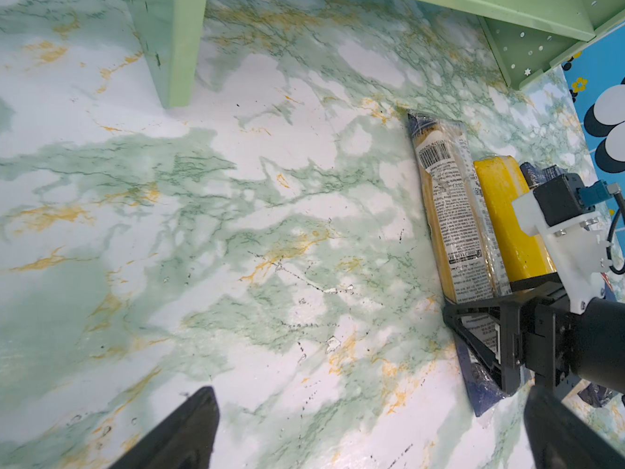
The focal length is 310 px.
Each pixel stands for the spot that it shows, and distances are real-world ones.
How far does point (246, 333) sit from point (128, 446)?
0.072 m

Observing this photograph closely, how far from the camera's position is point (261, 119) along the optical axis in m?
0.254

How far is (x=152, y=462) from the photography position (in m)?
0.079

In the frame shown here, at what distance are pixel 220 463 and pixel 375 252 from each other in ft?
0.555

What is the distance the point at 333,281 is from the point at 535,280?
0.644ft

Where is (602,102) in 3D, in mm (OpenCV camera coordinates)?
(634, -270, 584)

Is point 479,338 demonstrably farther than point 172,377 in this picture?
Yes

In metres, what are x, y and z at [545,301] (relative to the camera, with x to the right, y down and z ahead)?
(0.170, 0.046, 0.206)

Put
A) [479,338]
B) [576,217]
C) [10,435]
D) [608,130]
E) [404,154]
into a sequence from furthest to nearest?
1. [608,130]
2. [404,154]
3. [479,338]
4. [576,217]
5. [10,435]

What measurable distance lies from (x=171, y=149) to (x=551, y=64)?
20.30 inches

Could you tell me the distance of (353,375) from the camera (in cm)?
23.4

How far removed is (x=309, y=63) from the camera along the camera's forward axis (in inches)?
11.36

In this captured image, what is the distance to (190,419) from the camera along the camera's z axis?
0.093m

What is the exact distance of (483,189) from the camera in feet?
1.131

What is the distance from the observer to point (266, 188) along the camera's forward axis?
241 millimetres

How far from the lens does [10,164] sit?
18.6cm

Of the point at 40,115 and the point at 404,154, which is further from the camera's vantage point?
the point at 404,154

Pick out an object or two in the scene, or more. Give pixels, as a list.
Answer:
- long yellow plastic pack [508,218]
